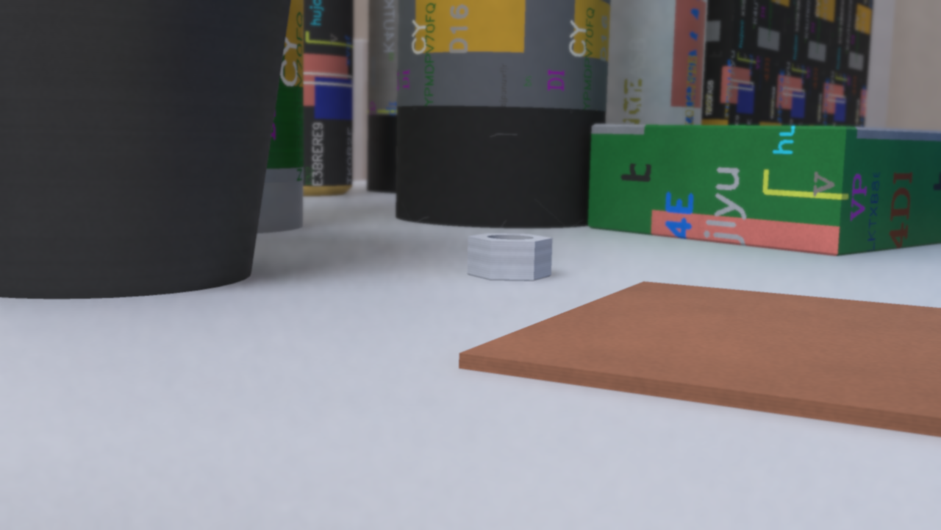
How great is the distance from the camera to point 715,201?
299 mm

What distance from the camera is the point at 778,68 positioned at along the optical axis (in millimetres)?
502

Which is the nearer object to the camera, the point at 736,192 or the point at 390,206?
the point at 736,192

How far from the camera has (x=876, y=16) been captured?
112.70 inches

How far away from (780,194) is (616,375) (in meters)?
0.179

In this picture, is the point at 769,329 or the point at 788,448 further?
the point at 769,329

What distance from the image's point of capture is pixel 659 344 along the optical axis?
0.454 feet

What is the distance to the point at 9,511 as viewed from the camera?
0.258ft

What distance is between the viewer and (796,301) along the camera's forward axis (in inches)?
7.06

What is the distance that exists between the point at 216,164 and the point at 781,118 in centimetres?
39.1

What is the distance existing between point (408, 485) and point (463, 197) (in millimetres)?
249

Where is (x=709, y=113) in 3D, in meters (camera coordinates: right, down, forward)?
(0.111, -0.070, 0.462)

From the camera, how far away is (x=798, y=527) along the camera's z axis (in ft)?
0.260

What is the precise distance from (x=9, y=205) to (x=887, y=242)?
232mm

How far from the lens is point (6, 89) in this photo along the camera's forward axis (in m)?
0.166

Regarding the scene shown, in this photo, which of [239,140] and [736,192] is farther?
[736,192]

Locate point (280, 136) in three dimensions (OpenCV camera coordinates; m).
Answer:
(-0.057, -0.039, 0.300)
